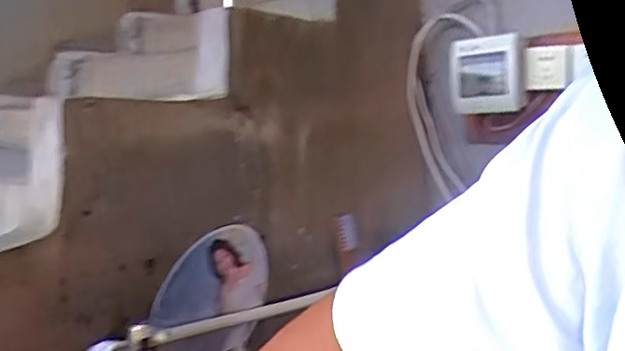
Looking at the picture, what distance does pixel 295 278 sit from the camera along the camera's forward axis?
104.9 cm

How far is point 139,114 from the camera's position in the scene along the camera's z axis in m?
0.751

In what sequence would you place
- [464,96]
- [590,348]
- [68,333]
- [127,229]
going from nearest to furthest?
[590,348] → [68,333] → [127,229] → [464,96]

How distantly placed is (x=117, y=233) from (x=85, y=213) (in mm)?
57

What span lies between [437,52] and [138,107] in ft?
2.875

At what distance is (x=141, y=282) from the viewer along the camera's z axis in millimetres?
788

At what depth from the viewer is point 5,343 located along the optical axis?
63.8cm

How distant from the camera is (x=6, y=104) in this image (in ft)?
5.180

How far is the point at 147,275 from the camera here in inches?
31.32

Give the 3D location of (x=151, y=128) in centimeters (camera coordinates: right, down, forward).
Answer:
(-20.8, -6.1, 76.1)

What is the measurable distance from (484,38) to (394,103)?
236 mm

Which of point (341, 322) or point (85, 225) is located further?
point (85, 225)

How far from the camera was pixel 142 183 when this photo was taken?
0.770 m

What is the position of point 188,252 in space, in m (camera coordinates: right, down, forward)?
(-0.177, 0.110, 0.845)

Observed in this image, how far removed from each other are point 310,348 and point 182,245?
0.529m

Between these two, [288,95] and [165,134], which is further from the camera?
[288,95]

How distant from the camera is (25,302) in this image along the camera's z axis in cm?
65.0

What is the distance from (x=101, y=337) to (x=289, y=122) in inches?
19.60

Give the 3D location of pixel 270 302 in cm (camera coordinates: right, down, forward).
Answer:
(-7.1, 21.3, 98.3)

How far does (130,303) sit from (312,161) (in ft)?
1.567

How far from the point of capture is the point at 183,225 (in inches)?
33.01

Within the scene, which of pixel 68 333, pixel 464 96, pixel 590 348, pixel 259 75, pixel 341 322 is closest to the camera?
pixel 590 348

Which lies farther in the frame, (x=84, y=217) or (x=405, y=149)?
(x=405, y=149)
